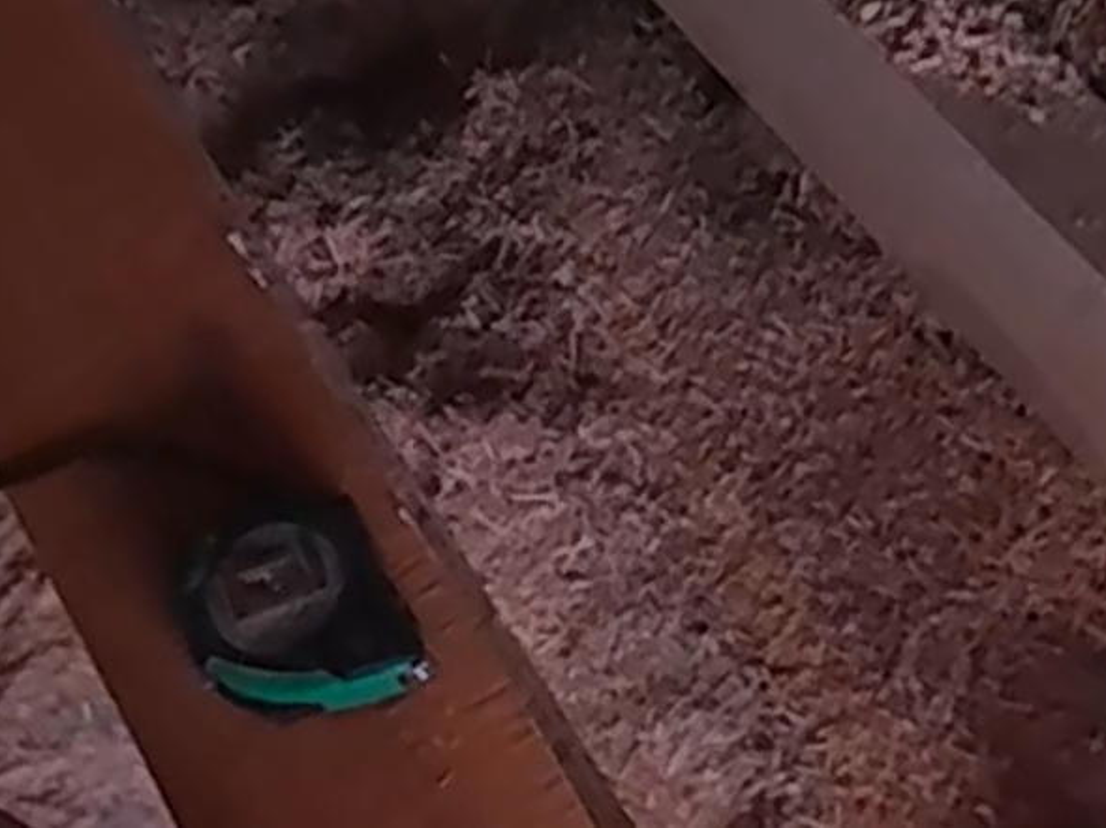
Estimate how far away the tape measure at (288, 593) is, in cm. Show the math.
Opposite edges: (181, 622), (417, 623)
Actual span ~ 7.5 cm
Span in pixels = sqrt((417 - 181)**2 + (623 - 622)**2) = 236 px
Focal length ~ 1510 px
Distance from the camera = focal length * actual span / span in pixels = 1510 * 7.5 / 236 = 48.0 cm
